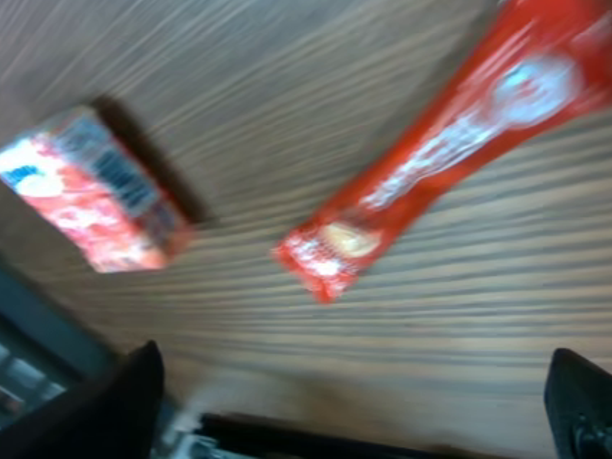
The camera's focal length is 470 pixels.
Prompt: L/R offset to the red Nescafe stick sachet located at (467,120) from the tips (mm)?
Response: 27 millimeters right

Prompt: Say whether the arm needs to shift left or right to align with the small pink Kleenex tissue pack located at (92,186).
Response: left

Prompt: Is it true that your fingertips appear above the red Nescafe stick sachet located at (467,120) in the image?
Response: no

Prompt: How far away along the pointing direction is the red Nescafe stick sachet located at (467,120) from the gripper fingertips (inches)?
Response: 1.5 inches

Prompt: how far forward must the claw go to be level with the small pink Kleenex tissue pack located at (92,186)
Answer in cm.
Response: 9.4 centimeters

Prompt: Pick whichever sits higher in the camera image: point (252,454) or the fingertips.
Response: the fingertips

